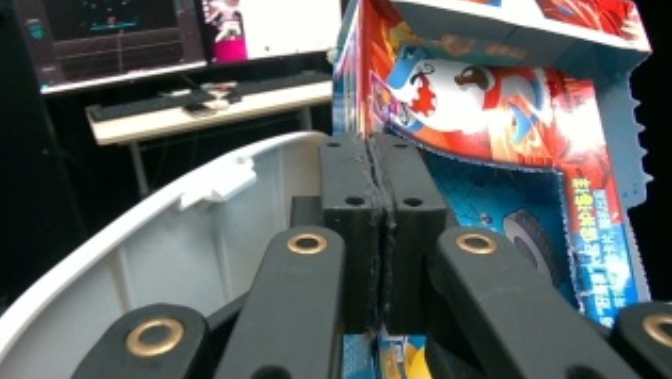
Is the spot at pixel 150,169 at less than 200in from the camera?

Yes.

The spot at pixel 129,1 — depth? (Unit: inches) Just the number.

66.2

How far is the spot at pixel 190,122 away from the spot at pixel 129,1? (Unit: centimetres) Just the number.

57.5

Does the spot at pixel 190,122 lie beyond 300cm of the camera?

No.

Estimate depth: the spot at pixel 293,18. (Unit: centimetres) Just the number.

199.4

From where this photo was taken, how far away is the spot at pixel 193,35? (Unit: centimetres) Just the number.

183.9

